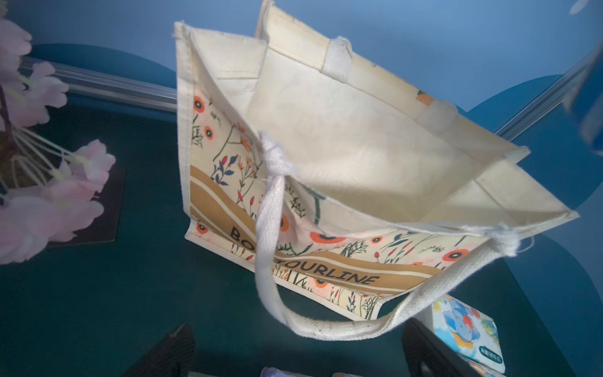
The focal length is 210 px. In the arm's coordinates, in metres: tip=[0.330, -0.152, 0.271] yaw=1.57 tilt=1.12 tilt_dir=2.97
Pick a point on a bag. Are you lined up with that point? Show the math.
Bag: pixel (350, 190)
Spot straight below the gripper: (239, 345)
Error right in the picture ≈ 0.132 m
Error up in the picture ≈ 0.190 m
Picture right, in the arm's axes = (cos(yaw), sin(yaw)) = (cos(1.57), sin(1.57)) = (0.001, 1.000)
Picture up, in the arm's axes = (-sin(yaw), cos(yaw)) = (-1.000, 0.001)
Move = error right · picture right + error up · picture up = 0.132 · (0.001, 1.000) + 0.190 · (-1.000, 0.001) = (-0.190, 0.132) m
Goal = tip + move = (0.330, -0.152) + (-0.190, 0.132) = (0.140, -0.020) m
Distance to move = √((-0.190)² + 0.132²) = 0.231 m
Lined up (within 0.02 m)? 0.231 ≥ 0.02, so no
